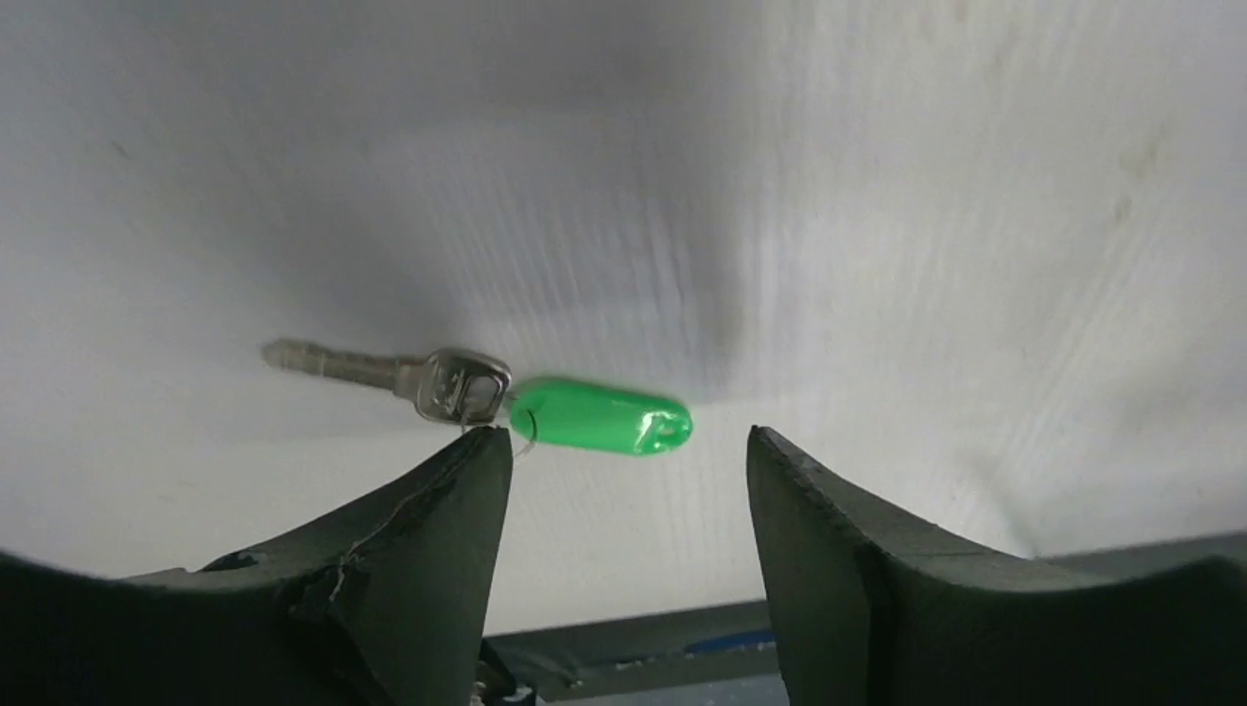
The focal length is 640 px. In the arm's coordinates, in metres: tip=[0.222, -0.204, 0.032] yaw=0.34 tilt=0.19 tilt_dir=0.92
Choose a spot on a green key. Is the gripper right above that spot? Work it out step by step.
Green key: at (569, 412)
Spot straight below the gripper: (622, 417)
Offset right in the image ~ -0.012 m
Offset up in the image ~ 0.003 m
Image right, in the arm's axes = (cos(yaw), sin(yaw)) = (cos(0.34), sin(0.34)) = (0.943, 0.333)
Image up, in the arm's axes = (-sin(yaw), cos(yaw)) = (-0.333, 0.943)
Move = offset right * image right + offset up * image up = -0.012 * (0.943, 0.333) + 0.003 * (-0.333, 0.943) = (-0.012, -0.001) m
Target = tip + move = (0.222, -0.204) + (-0.012, -0.001) = (0.210, -0.205) m
Length of the move = sqrt((-0.012)**2 + (-0.001)**2) = 0.012 m
Lined up (within 0.02 m)? 0.012 < 0.02, so yes
